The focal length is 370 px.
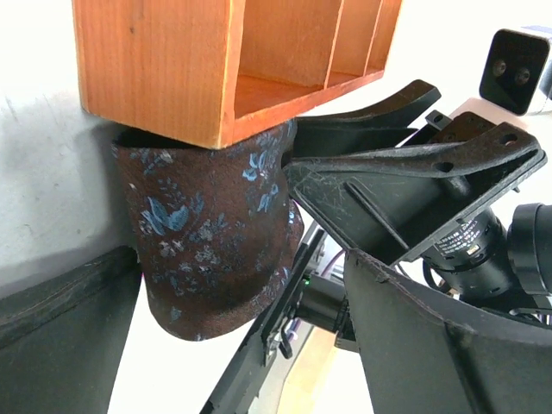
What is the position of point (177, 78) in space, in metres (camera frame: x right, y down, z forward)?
(-0.025, -0.032, 0.091)

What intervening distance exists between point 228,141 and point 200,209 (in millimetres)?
24

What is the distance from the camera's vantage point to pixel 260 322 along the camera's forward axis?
39.7 cm

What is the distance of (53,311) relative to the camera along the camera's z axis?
0.275 feet

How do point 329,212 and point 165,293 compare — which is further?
point 329,212

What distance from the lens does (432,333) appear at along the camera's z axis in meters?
0.076

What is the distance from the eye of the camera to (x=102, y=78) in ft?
0.328

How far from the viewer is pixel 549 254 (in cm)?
23.2

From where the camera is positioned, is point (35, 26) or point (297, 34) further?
point (297, 34)

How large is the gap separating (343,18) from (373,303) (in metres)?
0.183

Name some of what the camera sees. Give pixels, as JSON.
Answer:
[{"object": "partly rolled tie", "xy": [207, 234]}]

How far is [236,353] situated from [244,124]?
0.310 meters

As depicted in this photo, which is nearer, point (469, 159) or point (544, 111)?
point (469, 159)

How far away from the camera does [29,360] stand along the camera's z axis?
7.5 cm

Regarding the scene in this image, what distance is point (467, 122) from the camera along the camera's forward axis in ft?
0.735

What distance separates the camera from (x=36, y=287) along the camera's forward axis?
3.67 inches

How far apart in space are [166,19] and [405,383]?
103 millimetres

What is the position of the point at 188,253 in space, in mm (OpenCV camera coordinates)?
(-28, 15, 116)
